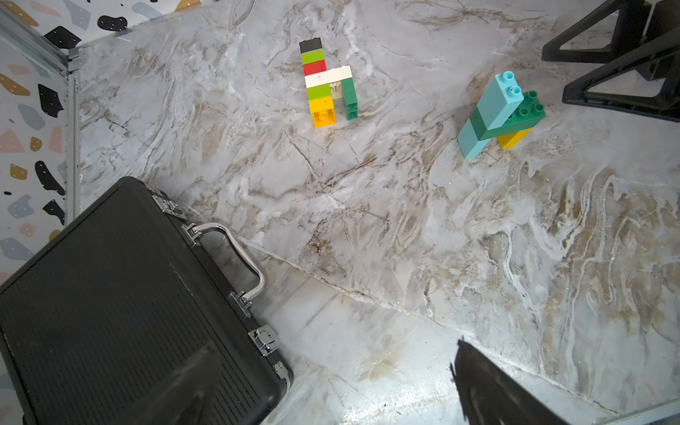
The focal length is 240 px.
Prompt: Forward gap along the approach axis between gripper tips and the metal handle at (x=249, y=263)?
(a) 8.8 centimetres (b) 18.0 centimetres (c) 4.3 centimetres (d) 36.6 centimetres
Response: (b)

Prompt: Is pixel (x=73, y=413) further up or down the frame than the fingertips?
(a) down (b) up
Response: (a)

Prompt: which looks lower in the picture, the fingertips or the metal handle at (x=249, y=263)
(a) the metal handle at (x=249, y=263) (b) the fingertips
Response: (b)

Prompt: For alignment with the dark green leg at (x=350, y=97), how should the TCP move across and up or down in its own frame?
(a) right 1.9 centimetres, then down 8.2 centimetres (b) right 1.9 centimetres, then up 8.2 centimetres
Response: (b)

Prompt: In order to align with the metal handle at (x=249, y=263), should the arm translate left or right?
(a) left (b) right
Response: (a)

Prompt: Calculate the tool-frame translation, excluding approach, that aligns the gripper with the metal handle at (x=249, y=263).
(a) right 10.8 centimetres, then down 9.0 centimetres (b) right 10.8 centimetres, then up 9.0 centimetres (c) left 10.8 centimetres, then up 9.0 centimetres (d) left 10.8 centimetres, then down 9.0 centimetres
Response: (d)

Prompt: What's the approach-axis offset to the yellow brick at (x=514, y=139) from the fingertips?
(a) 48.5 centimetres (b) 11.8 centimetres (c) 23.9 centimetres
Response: (c)

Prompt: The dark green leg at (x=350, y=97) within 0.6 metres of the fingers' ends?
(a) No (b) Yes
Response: (b)

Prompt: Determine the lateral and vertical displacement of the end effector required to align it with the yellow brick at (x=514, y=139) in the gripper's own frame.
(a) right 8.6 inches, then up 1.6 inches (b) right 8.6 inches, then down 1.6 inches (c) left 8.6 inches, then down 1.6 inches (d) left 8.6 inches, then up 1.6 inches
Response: (a)

